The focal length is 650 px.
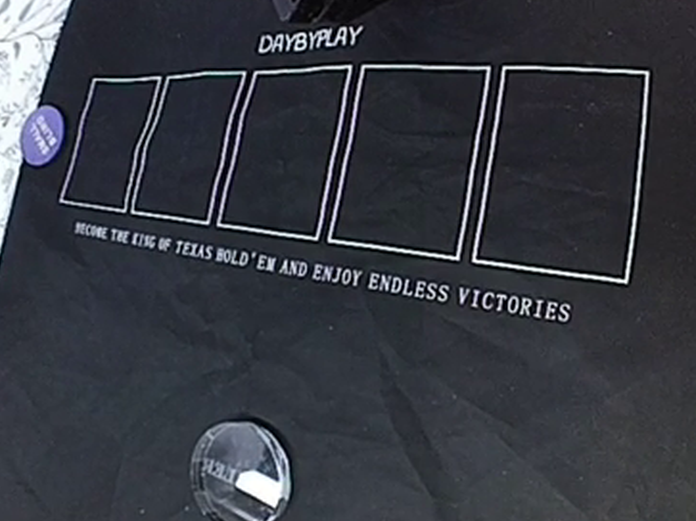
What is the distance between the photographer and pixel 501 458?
26.7 centimetres

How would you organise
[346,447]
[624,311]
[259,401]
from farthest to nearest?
[259,401] > [346,447] > [624,311]

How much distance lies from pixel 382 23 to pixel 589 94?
0.398 ft

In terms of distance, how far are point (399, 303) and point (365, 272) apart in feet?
0.080

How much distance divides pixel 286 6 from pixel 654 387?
22.9 centimetres

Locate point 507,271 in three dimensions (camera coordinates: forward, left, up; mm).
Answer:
(281, -70, -5)

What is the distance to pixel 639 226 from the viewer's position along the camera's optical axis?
0.836 ft

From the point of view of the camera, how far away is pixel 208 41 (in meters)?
0.402

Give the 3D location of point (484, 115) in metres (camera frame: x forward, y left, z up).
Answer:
(0.298, -0.064, 0.068)

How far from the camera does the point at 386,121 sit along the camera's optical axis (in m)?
0.325

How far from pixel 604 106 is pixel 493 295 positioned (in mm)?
98

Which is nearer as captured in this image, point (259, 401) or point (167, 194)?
point (259, 401)

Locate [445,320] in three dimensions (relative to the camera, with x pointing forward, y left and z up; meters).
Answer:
(0.291, -0.044, -0.027)

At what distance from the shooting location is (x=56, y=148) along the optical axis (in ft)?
1.478

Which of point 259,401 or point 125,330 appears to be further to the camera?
point 125,330

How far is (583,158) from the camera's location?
27.1cm

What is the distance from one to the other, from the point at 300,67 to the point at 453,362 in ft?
0.611

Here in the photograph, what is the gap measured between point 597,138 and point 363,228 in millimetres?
120

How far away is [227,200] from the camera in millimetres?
368

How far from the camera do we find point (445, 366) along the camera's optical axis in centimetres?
28.8

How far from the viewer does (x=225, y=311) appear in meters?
0.354

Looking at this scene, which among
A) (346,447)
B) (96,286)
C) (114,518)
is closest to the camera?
(346,447)

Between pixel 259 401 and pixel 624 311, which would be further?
pixel 259 401
